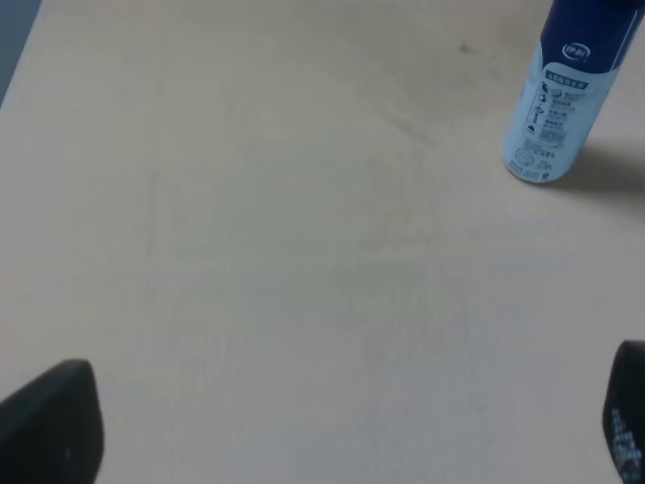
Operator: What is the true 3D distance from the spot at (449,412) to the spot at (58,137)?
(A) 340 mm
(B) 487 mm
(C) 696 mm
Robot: (A)
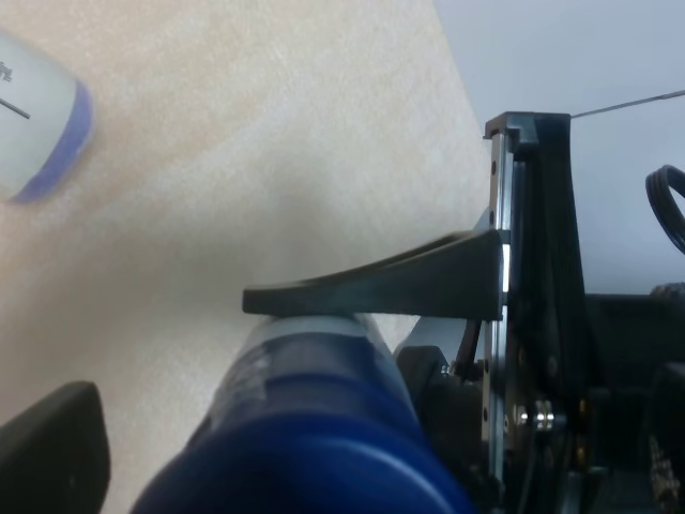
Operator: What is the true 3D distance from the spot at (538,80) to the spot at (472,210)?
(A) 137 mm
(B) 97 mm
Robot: (A)
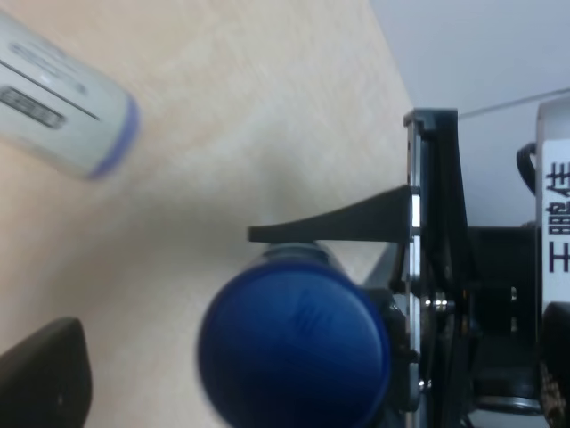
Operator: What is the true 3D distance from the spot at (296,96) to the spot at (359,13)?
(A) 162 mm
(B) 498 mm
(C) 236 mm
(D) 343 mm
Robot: (A)
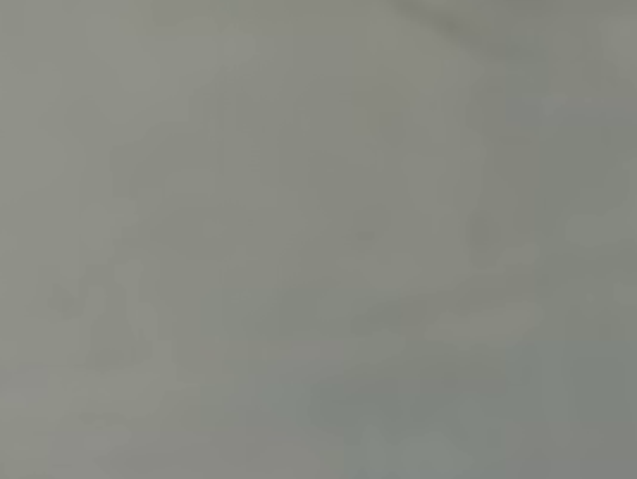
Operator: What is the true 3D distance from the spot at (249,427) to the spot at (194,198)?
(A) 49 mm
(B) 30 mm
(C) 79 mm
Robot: (C)
